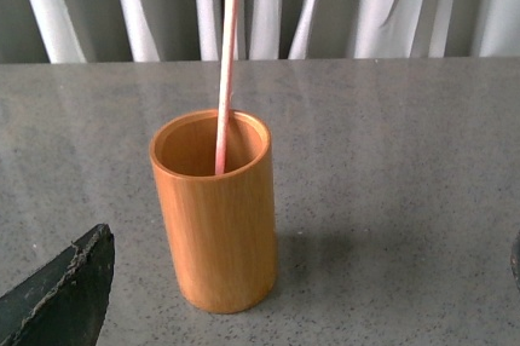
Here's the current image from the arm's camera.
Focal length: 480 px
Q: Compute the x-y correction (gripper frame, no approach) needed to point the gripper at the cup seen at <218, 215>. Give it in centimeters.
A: Left: 4 cm, down: 13 cm
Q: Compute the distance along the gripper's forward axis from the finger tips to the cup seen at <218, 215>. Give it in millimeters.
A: Approximately 159 mm
